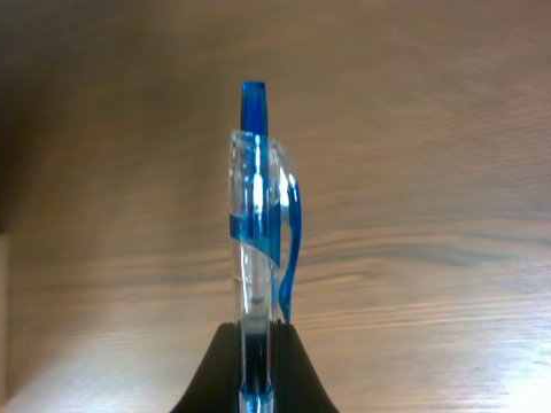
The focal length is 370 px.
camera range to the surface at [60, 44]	236mm
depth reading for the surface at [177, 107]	219mm
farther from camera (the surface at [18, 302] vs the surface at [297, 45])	the surface at [18, 302]
